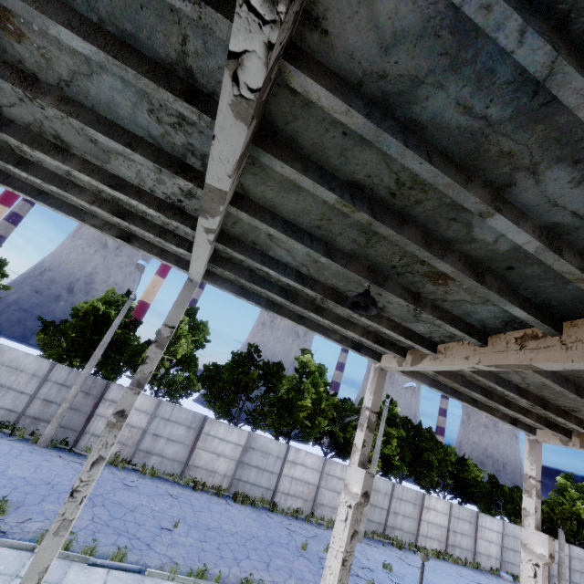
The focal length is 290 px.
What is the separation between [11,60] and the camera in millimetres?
3830

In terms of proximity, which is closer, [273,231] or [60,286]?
[273,231]

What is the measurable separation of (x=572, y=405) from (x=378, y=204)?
858 centimetres

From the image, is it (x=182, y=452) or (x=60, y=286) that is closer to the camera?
(x=182, y=452)

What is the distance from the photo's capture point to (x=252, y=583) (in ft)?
31.4

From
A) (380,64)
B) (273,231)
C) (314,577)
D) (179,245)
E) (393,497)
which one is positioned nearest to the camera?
(380,64)

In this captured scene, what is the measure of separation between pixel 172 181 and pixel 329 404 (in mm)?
26361

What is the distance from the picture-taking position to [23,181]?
6.46 m

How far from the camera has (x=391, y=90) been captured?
110 inches

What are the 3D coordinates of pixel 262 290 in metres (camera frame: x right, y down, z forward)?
(-0.70, -0.03, 6.91)

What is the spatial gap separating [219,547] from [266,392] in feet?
38.0

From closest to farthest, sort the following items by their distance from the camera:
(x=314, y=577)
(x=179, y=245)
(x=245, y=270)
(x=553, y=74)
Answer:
(x=553, y=74)
(x=179, y=245)
(x=245, y=270)
(x=314, y=577)

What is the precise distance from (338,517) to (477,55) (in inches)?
364

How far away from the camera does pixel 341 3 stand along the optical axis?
93.2 inches

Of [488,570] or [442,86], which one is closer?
[442,86]

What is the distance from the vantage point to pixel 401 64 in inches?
102

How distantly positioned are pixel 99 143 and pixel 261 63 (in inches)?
153

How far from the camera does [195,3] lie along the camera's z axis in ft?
7.97

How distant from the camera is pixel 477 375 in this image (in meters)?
7.34

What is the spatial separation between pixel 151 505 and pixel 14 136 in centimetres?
1461

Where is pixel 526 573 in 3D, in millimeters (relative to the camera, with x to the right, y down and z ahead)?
(7324, 8774, 9102)

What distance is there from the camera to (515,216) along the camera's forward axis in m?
3.35

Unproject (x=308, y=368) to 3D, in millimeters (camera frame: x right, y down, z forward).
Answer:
(1508, 6805, 26078)
